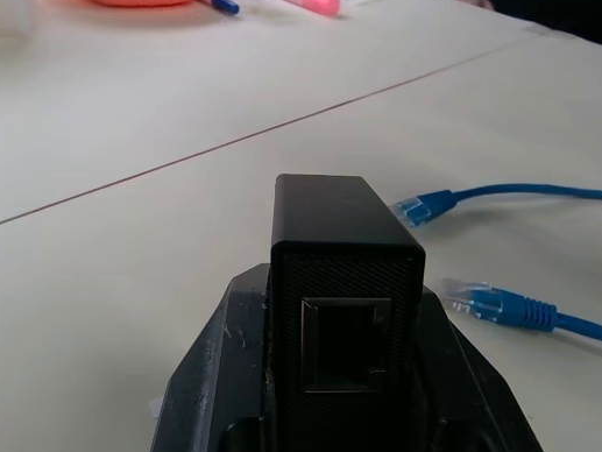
Q: How far from the camera would you say the point at 136,185 is? Use a full sentence.
A: The camera sees the point at 136,185 at a depth of 21.4 cm.
Q: Work out how far the point at 63,183 is from the camera's viewpoint. Use a full sentence.
A: From the lens, the point at 63,183 is about 20.7 cm away.
Q: Judging from the image, how far is the small black box near 344,277 from the point at 349,87? Use a full sentence.
A: The straight-line distance between the small black box near 344,277 and the point at 349,87 is 30.0 cm.
Q: Estimate depth: the small black box near 344,277. Use a full sentence.
A: The depth at the small black box near 344,277 is 6.3 cm.
Q: The point at 349,87 — depth? Use a full sentence.
A: The range from the camera to the point at 349,87 is 34.2 cm.
Q: what's the gap in depth from the point at 391,280 to the point at 118,211
Use a full sentence.
A: Behind the point at 391,280, at a greater camera distance, sits the point at 118,211, by 13.4 cm.
Q: Is the point at 337,91 nearer to the camera than the point at 154,155, or the other way round? Use a full sentence.
A: Comparing how far the point at 154,155 and the point at 337,91 are from the camera, the nearer is the point at 154,155.
Q: Could you tell me how far apart the point at 391,280 and the point at 118,211 really are? Use a full sentence.
A: As the crow flies, the point at 391,280 to the point at 118,211 is 16.3 cm.
